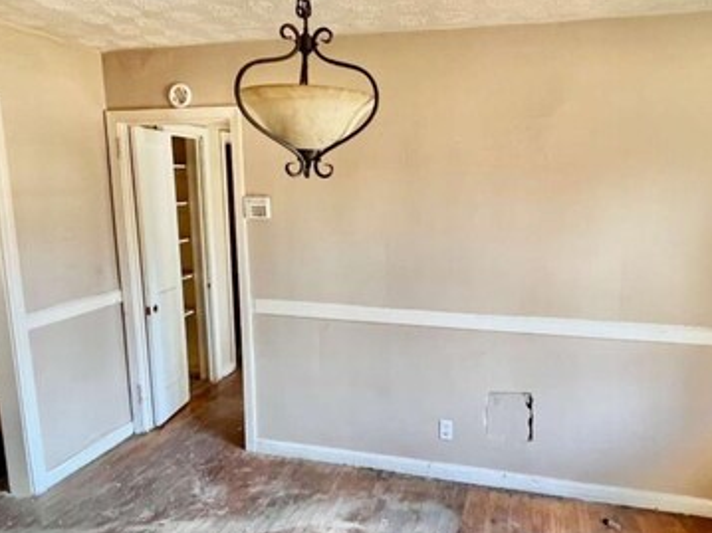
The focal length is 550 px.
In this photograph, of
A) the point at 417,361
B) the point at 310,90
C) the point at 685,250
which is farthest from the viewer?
the point at 417,361

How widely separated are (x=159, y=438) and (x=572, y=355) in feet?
8.65

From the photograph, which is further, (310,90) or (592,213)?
(592,213)

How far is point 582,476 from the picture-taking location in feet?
9.22

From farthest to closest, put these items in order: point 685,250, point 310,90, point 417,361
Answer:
1. point 417,361
2. point 685,250
3. point 310,90

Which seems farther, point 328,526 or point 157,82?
point 157,82

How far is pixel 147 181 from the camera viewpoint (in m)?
3.60

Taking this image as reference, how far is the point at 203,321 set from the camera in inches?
183

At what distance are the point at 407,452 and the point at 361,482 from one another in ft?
1.00

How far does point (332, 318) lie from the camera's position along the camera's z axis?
316 cm

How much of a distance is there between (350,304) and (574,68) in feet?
5.44

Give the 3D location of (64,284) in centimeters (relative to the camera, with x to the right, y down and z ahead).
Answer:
(-161, 10, 323)

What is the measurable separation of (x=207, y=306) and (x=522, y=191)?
284cm

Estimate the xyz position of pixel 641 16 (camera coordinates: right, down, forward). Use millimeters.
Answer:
(1298, -1128, 2418)

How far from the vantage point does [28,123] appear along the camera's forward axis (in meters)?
2.99

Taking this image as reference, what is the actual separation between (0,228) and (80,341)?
802 mm

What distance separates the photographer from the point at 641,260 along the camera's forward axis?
2542mm

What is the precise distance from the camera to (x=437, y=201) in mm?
2842

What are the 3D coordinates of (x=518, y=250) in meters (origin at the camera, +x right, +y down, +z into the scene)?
(0.83, -0.08, 2.74)

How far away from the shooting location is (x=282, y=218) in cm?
317

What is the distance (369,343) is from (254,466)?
3.37 feet

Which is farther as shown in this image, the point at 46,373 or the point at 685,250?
the point at 46,373

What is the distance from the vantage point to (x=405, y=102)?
283cm
